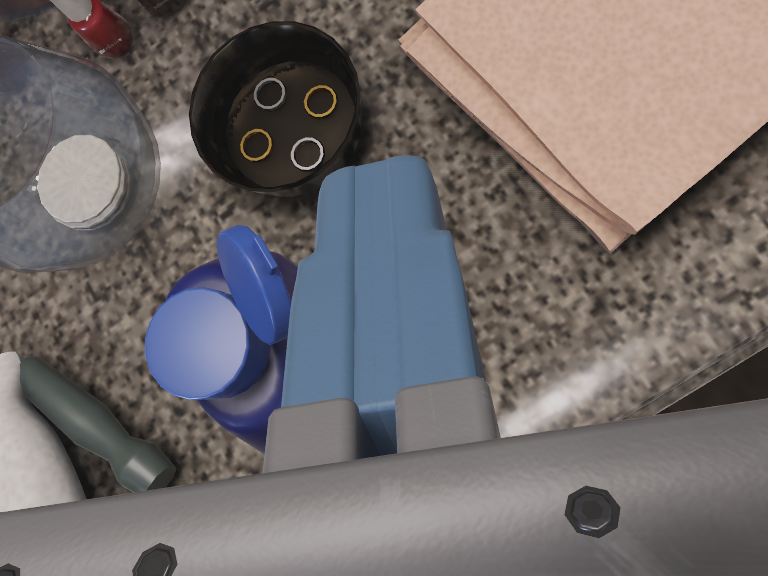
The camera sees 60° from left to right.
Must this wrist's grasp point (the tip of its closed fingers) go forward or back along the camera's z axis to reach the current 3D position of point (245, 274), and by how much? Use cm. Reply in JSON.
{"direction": "forward", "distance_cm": 4.1}

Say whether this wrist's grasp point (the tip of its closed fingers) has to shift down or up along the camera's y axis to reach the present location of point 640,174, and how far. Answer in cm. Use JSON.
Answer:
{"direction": "up", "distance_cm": 5.0}

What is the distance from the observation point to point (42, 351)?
0.423 meters

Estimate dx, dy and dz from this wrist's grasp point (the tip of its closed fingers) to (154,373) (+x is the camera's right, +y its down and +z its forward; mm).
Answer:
(-71, 36, 67)

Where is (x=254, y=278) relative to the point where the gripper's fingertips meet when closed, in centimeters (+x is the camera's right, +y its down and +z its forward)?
(-3.5, 0.8, 3.5)

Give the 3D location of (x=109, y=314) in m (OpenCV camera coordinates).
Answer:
(-0.174, 0.017, 0.418)

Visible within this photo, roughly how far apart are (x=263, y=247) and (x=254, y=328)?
0.033 m

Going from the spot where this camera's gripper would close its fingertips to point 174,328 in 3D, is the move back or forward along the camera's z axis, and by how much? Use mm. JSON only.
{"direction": "forward", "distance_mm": 68}

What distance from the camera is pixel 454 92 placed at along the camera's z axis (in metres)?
0.379

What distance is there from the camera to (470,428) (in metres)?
0.074

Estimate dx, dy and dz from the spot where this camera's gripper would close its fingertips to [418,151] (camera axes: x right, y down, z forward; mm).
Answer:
(18, -72, 265)

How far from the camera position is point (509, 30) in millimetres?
374

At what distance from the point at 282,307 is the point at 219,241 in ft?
0.094

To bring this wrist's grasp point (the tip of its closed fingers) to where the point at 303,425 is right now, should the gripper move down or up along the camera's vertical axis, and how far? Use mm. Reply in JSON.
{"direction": "down", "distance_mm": 27}

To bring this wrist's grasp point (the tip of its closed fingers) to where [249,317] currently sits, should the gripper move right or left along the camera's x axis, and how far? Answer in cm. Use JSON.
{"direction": "left", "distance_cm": 4.0}

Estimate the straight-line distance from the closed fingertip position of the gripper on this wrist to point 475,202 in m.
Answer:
0.262

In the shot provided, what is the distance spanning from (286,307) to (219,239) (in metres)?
0.029

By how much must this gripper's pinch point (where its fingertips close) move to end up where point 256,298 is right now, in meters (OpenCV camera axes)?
(-0.036, 0.013, 0.042)

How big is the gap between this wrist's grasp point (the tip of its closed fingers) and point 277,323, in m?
0.053

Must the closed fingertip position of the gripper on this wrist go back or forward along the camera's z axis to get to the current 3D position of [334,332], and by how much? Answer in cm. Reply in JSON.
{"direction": "back", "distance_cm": 4.0}
